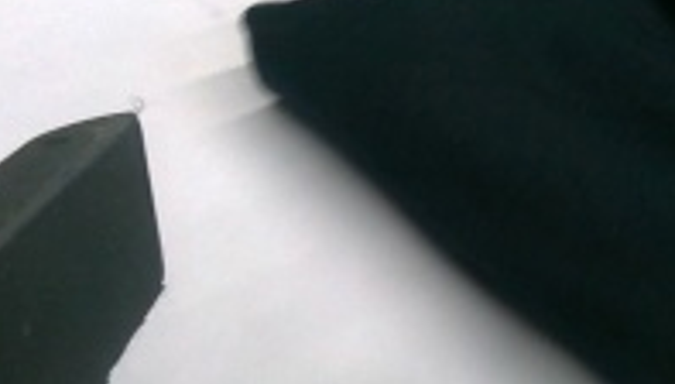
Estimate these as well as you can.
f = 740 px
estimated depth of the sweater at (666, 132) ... 8.1 inches
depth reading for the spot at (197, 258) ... 7.6 inches
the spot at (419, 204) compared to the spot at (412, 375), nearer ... the spot at (412, 375)
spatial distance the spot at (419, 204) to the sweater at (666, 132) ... 3.0 inches
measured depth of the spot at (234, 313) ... 7.2 inches
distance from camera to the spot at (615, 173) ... 7.6 inches
